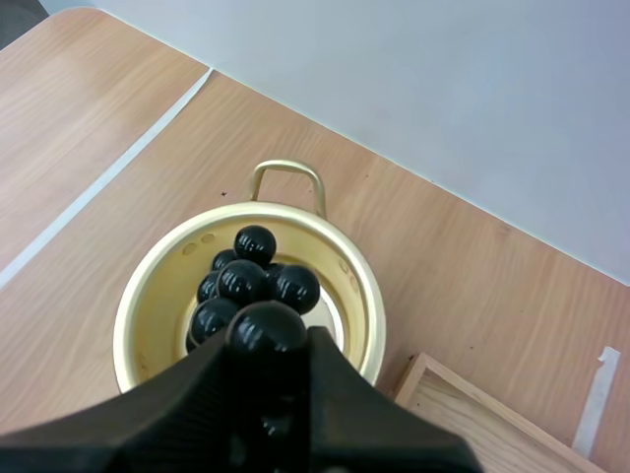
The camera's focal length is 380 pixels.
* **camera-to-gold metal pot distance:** 25 cm.
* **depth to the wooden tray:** 26 cm.
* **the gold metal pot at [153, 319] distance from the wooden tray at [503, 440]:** 25 cm.
